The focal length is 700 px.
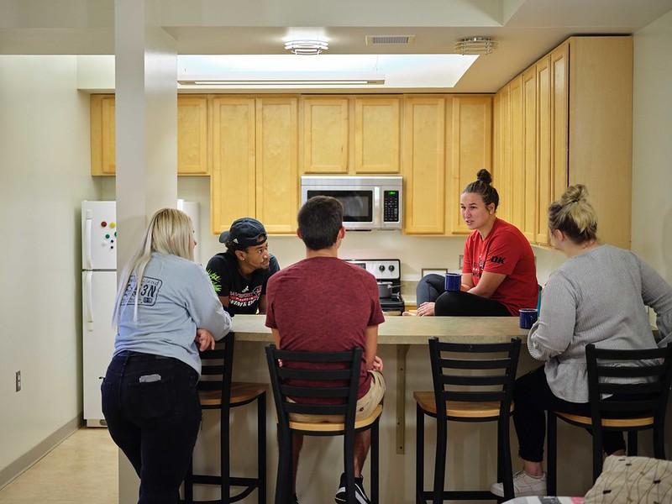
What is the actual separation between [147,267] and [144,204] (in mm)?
586

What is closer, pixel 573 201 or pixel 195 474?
pixel 573 201

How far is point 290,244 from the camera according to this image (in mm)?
5660

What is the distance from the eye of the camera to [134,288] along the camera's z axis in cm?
254

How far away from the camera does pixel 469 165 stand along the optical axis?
5191 mm

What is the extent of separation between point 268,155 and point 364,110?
0.79 meters

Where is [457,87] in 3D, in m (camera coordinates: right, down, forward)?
(0.86, -1.16, 4.95)

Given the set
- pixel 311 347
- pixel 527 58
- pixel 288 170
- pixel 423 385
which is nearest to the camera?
pixel 311 347

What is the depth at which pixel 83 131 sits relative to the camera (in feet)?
16.8

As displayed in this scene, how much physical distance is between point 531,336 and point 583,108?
1348mm

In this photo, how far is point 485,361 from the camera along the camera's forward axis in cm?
255

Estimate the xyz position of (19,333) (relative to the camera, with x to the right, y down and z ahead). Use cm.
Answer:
(-186, 48, 411)

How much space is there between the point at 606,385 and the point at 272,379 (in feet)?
3.98

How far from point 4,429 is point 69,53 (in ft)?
6.97

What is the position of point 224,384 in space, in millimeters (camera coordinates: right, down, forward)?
(-445, 529, 2791)

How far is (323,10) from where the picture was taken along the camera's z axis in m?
3.27

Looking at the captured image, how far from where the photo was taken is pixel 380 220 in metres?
5.22

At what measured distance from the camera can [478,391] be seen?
10.0 ft

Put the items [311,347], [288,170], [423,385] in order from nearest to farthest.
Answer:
[311,347], [423,385], [288,170]

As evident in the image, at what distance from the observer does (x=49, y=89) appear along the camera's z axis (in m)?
4.52

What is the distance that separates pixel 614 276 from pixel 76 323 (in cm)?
373

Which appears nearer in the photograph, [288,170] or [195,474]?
[195,474]

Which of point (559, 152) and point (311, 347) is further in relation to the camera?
point (559, 152)
